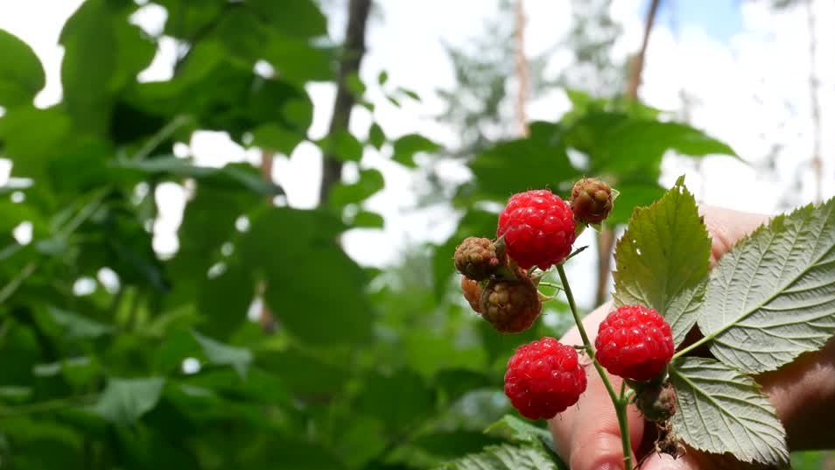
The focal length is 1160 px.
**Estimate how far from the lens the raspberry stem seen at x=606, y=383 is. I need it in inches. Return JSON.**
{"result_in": 9}

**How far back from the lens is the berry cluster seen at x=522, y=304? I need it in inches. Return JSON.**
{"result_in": 9}

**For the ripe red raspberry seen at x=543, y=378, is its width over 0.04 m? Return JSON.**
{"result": false}

